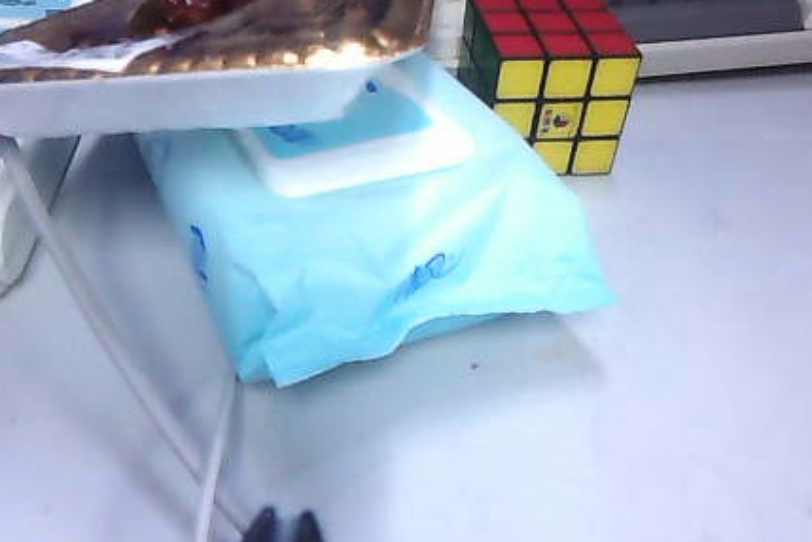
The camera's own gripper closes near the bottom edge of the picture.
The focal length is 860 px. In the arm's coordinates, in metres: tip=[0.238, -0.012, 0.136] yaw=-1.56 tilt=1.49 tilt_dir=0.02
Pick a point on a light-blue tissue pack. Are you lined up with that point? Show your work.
Light-blue tissue pack: pixel (322, 283)
Where the gripper would land, going straight down: below the picture
Offset right in the picture ≈ -0.006 m
Offset up in the picture ≈ 0.128 m
Picture right, in the arm's axes = (cos(yaw), sin(yaw)) = (cos(-1.56), sin(-1.56)) = (0.011, -1.000)
Picture up, in the arm's axes = (-sin(yaw), cos(yaw)) = (1.000, 0.011)
Move = offset right × picture right + offset up × picture up = -0.006 × (0.011, -1.000) + 0.128 × (1.000, 0.011) = (0.128, 0.007) m
Target = tip + move = (0.238, -0.012) + (0.128, 0.007) = (0.366, -0.005) m
Distance to move = √(0.128² + 0.007²) = 0.128 m
Lined up (within 0.02 m)? 0.128 ≥ 0.02, so no
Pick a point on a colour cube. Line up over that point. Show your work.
Colour cube: pixel (549, 57)
Where the gripper would land, going straight down: below the picture
Offset right in the picture ≈ 0.073 m
Offset up in the picture ≈ 0.231 m
Picture right, in the arm's axes = (cos(yaw), sin(yaw)) = (cos(-1.56), sin(-1.56)) = (0.011, -1.000)
Picture up, in the arm's axes = (-sin(yaw), cos(yaw)) = (1.000, 0.011)
Move = offset right × picture right + offset up × picture up = 0.073 × (0.011, -1.000) + 0.231 × (1.000, 0.011) = (0.232, -0.070) m
Target = tip + move = (0.238, -0.012) + (0.232, -0.070) = (0.470, -0.082) m
Distance to move = √(0.232² + (-0.070)²) = 0.242 m
Lined up to begin with (within 0.02 m)? 0.242 ≥ 0.02, so no
